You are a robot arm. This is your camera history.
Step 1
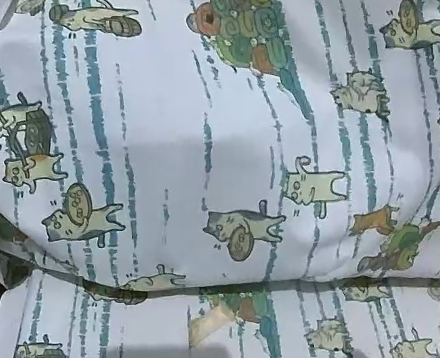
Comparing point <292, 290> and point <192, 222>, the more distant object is point <292, 290>.
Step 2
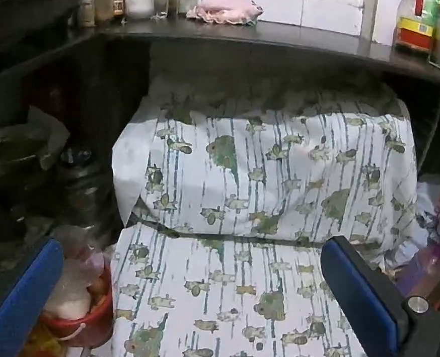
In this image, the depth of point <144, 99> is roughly 30.6 in.
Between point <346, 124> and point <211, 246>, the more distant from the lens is point <211, 246>.
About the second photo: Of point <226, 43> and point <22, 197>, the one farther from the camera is point <22, 197>.
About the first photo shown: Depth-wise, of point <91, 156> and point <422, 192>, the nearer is point <91, 156>.
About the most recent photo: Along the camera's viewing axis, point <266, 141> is 25.8 in out.
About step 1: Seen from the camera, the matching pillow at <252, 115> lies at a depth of 9.4 in.
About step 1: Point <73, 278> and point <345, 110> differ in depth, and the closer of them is point <345, 110>.
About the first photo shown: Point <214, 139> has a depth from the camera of 8.9 in.
